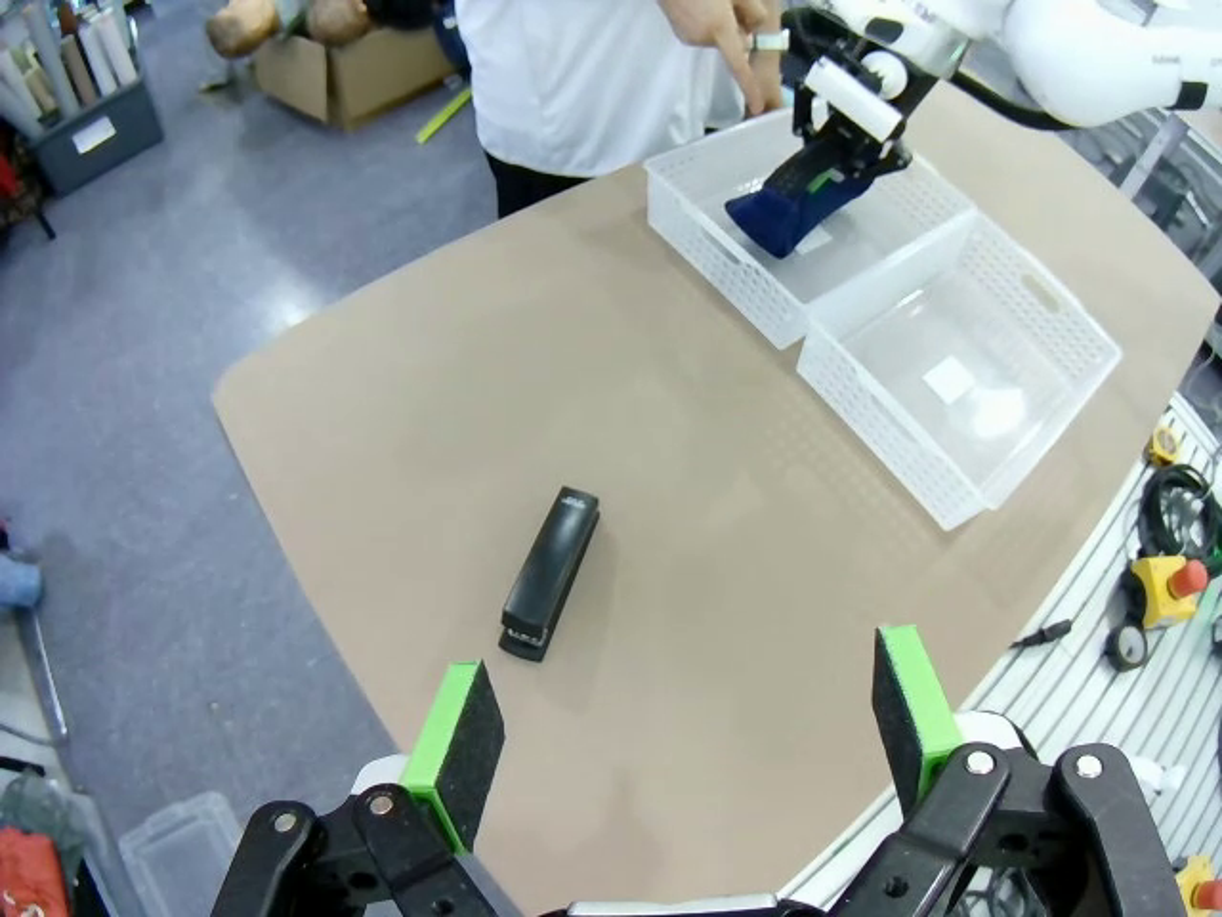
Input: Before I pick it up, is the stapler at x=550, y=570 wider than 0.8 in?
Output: yes
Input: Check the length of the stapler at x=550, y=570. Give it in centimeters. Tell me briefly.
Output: The actual length of the stapler at x=550, y=570 is close to 11.9 cm.
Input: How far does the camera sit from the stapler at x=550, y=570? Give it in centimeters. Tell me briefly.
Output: The camera is separated from the stapler at x=550, y=570 by 44.5 cm.
